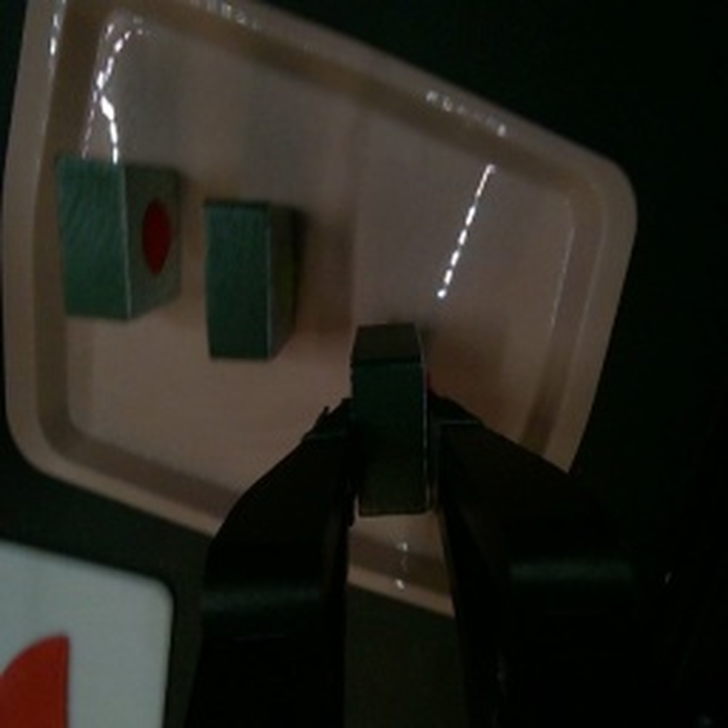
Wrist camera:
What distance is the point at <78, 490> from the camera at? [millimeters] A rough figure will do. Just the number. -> 200
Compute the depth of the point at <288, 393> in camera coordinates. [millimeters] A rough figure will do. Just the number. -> 187
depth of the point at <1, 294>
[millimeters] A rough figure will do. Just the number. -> 175
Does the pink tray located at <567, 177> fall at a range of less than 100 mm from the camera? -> no
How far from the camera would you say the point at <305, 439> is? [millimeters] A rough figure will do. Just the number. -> 112
